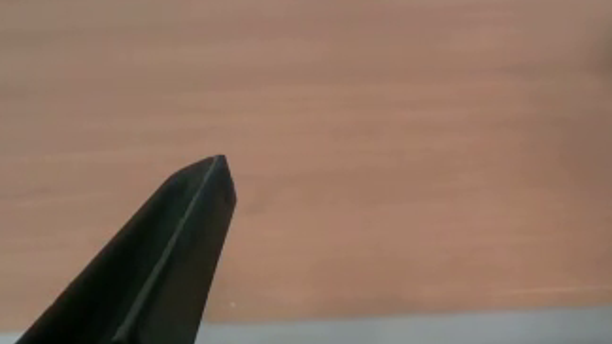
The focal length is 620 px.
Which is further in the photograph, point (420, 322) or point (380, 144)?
point (380, 144)

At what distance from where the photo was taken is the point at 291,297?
0.365m

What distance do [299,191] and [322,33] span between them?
22.4 cm

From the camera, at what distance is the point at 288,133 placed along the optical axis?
48.7 centimetres

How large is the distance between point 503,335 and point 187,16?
1.517ft

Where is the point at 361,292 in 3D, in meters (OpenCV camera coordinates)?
(0.034, 0.071, 0.359)

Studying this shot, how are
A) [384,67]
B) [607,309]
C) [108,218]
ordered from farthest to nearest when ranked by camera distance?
[384,67] > [108,218] > [607,309]

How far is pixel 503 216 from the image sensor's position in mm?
386

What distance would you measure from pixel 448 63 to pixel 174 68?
24.7 cm

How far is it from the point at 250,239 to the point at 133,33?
1.080 feet

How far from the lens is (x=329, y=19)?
62.3 cm

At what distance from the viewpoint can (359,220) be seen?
1.328 feet

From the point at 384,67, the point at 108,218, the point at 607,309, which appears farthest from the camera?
the point at 384,67

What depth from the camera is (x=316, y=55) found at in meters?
0.571

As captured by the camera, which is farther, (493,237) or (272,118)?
(272,118)

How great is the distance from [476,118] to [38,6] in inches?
19.95

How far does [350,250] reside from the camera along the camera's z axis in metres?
0.386

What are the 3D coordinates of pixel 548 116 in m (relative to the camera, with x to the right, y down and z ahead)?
(0.191, -0.045, 0.459)

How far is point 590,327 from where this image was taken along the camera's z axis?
363mm

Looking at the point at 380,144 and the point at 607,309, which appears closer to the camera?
the point at 607,309

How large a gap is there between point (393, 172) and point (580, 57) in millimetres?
224

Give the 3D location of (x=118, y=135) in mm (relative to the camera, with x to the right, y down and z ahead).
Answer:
(-144, -28, 515)

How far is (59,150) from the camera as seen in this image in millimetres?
511
